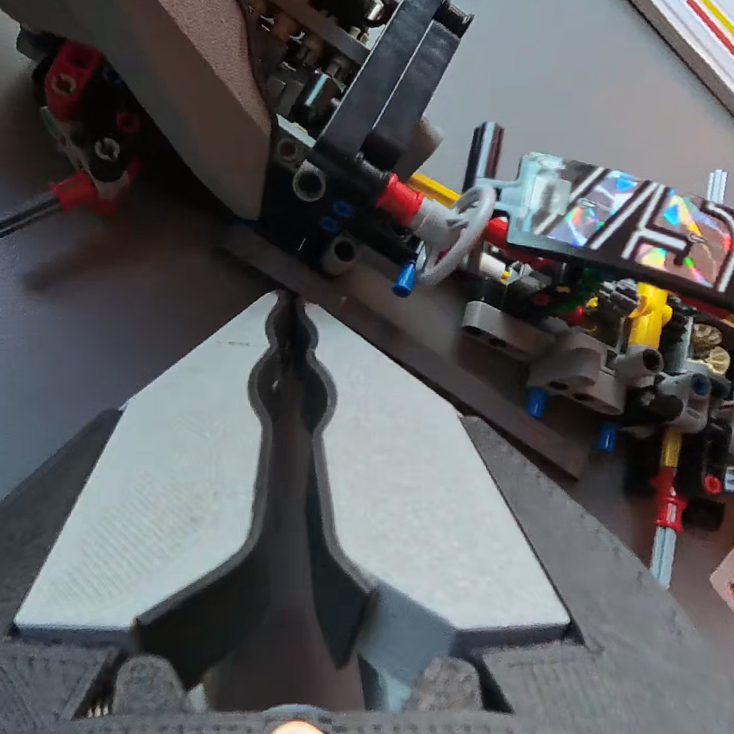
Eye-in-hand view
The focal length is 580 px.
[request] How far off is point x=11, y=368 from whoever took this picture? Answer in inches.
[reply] Seen from the camera, point x=11, y=368 lies at a depth of 4.8 in.
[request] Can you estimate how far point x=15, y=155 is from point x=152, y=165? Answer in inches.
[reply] Measured in 3D, the distance from point x=152, y=165 to point x=15, y=155 is 1.3 in.
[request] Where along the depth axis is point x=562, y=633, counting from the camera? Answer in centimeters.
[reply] From the viewpoint of this photo, point x=562, y=633 is 6.8 cm away.
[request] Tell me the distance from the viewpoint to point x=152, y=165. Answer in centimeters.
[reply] The depth of point x=152, y=165 is 14.5 cm.
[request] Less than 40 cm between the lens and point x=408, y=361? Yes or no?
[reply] Yes
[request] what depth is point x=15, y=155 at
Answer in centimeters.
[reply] The camera sees point x=15, y=155 at a depth of 13.2 cm.
